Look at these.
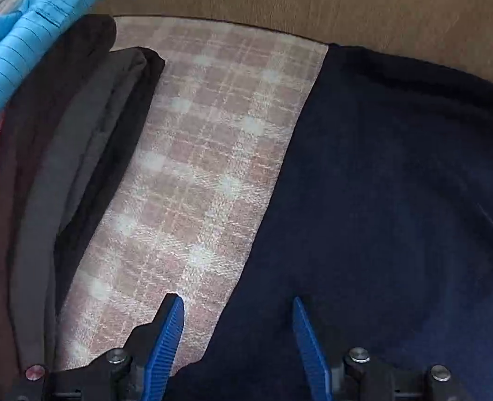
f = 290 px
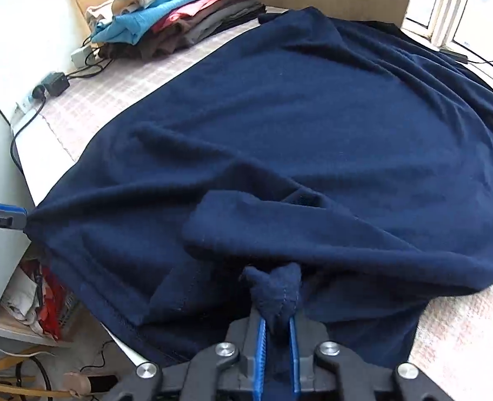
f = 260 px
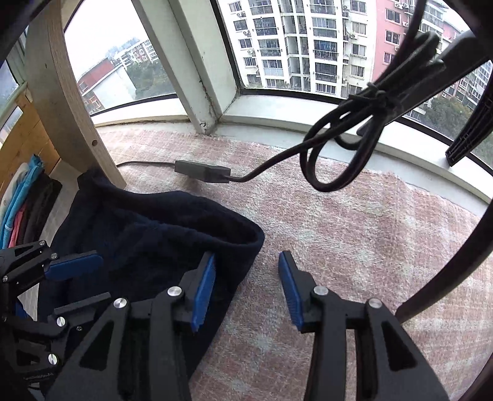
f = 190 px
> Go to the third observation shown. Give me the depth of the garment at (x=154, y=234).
14.9 cm
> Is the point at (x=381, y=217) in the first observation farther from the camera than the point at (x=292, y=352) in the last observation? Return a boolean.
True
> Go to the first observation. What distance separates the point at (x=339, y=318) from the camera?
12.1 cm
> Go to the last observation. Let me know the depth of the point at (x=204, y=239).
13.2 cm
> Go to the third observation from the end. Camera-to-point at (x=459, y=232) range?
12.5 cm
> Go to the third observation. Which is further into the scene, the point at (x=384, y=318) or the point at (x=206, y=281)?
The point at (x=206, y=281)
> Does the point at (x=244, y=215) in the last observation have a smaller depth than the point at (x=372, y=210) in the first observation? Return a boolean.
False
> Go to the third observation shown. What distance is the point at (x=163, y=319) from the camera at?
6.4 cm
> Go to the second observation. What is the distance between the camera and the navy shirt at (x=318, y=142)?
20.3 cm
